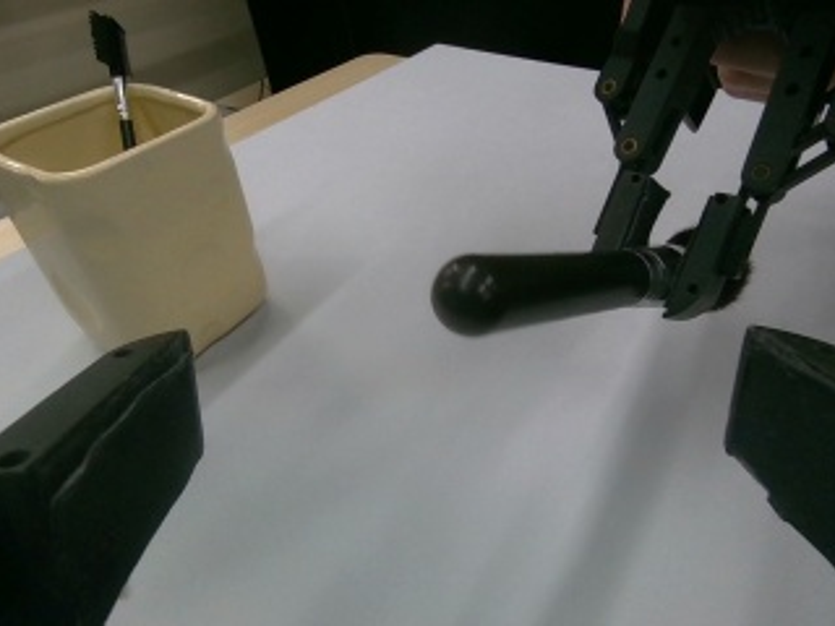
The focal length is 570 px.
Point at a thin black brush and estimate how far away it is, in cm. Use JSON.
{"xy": [108, 37], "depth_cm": 25.8}
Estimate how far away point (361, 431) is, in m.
0.243
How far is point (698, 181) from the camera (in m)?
0.381
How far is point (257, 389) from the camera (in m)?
0.265
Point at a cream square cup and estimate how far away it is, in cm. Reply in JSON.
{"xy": [129, 215], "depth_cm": 21.8}
